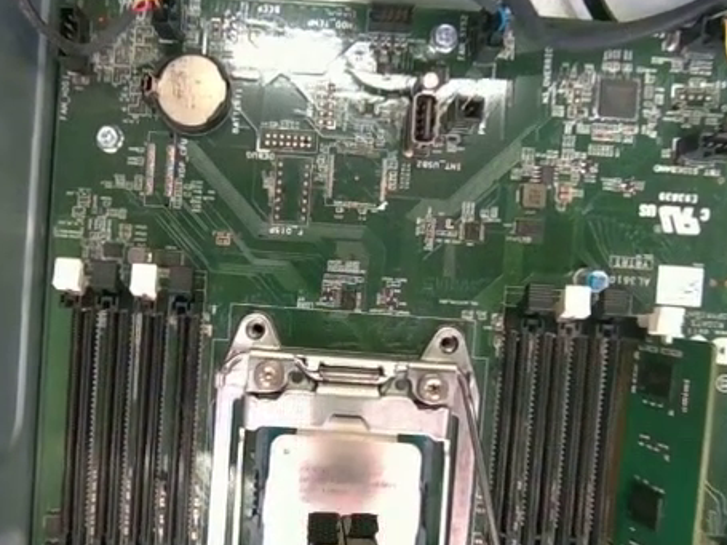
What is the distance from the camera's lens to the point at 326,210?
0.18 meters

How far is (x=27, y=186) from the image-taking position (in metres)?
0.17

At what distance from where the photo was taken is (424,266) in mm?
186

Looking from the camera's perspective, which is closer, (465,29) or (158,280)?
(158,280)

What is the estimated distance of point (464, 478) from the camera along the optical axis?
0.604 ft

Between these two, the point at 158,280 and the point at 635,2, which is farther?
the point at 635,2

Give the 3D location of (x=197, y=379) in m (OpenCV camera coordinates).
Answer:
(-0.048, 0.031, 0.179)

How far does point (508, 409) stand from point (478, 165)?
0.07 meters

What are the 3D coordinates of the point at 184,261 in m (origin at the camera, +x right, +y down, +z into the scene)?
(-0.052, -0.003, 0.180)

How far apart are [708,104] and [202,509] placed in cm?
18.8

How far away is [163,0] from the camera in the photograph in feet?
0.54

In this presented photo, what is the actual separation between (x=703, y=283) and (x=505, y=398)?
67mm

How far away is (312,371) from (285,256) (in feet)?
0.11

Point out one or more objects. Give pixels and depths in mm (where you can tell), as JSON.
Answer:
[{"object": "board", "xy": [326, 211], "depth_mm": 184}, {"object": "cpu", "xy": [342, 470], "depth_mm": 175}, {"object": "round coin battery", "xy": [189, 91], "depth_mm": 175}, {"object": "thin wire lever", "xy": [484, 493]}, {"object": "cover", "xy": [350, 376], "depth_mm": 178}]

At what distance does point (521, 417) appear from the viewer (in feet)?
0.61

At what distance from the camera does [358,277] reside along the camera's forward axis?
18.4 cm

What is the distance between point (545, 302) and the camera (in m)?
0.17
